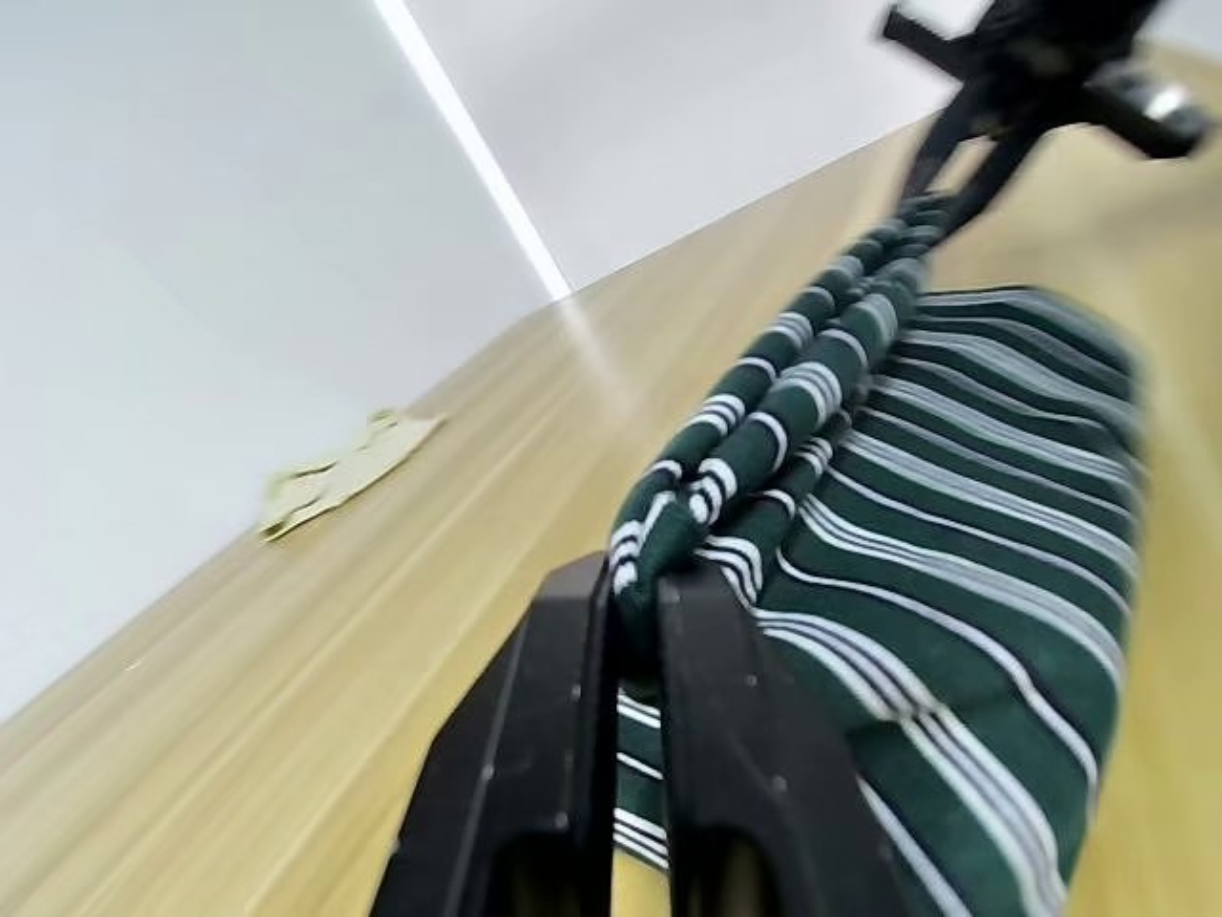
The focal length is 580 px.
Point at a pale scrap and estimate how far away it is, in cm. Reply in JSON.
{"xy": [354, 470], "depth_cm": 65.6}
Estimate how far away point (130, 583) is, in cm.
59.9
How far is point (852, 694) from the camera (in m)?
0.125
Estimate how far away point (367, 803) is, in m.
0.220
